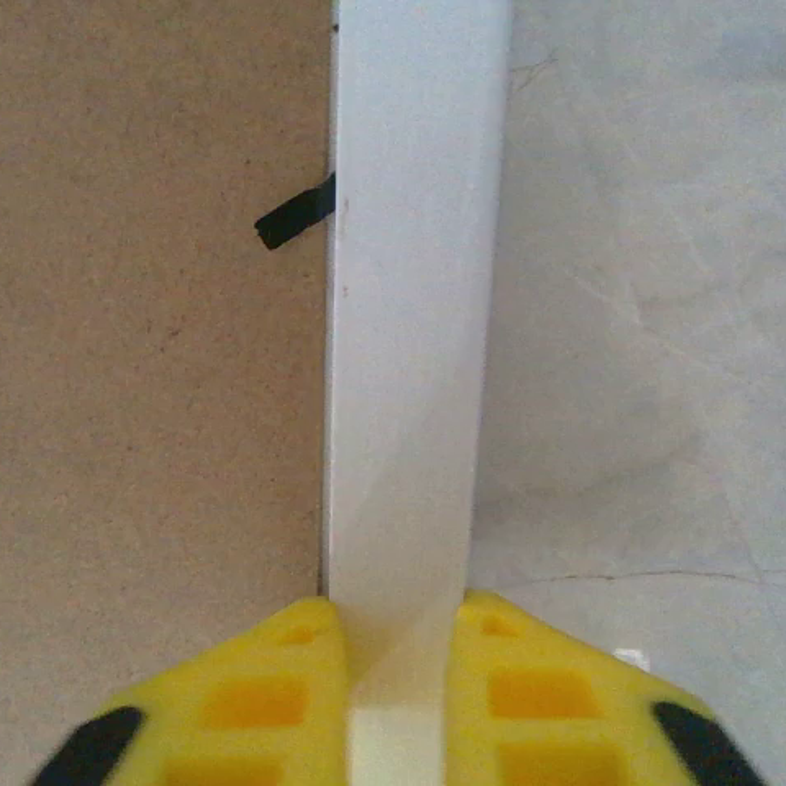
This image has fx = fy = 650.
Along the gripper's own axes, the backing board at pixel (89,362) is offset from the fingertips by 5.2 centimeters to the left, 2.7 centimeters up and 3.7 centimeters forward.
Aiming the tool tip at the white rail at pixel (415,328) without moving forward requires 0.4 centimeters to the right and 4.3 centimeters up.
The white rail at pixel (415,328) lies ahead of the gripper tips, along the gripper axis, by 1.2 centimeters.
